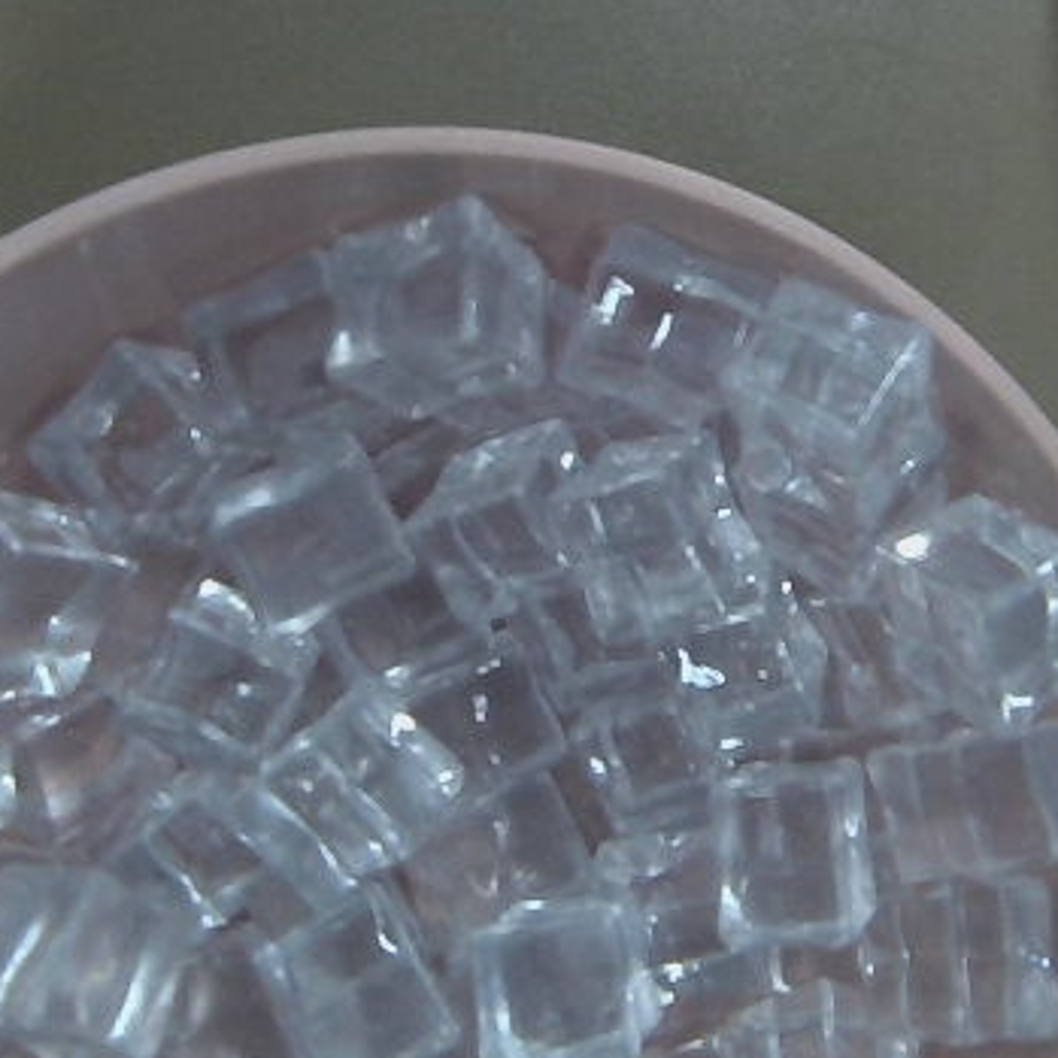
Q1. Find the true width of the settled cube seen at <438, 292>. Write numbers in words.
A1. three centimetres

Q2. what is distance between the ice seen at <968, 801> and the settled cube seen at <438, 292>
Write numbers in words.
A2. eleven centimetres

